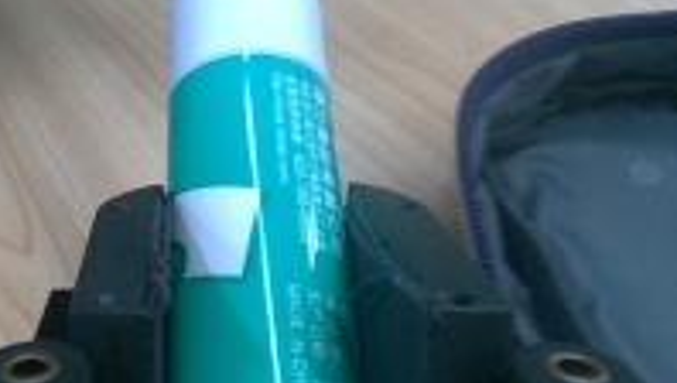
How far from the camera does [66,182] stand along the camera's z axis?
0.628ft

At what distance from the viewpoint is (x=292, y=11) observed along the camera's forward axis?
0.126 m

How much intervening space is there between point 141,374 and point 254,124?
40 millimetres

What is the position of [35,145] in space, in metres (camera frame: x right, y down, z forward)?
(-0.085, -0.013, 0.198)

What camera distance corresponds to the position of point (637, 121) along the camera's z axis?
20.9 centimetres

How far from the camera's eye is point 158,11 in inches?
9.33

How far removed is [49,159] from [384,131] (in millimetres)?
94

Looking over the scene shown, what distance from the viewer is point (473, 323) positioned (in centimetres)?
7.6

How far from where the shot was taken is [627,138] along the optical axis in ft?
0.672

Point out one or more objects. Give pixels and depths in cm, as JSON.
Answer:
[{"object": "glue stick", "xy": [254, 244], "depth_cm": 9.0}]

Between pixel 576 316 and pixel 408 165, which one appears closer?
pixel 576 316

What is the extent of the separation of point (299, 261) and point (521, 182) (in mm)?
112

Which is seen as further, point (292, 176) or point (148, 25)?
point (148, 25)

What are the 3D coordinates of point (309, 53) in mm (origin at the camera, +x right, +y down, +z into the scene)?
(-5, -23, 123)

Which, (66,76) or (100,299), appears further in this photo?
(66,76)

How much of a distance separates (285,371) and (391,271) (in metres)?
0.016

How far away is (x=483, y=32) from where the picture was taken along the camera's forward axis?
245 millimetres

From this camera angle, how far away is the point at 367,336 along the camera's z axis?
89 mm
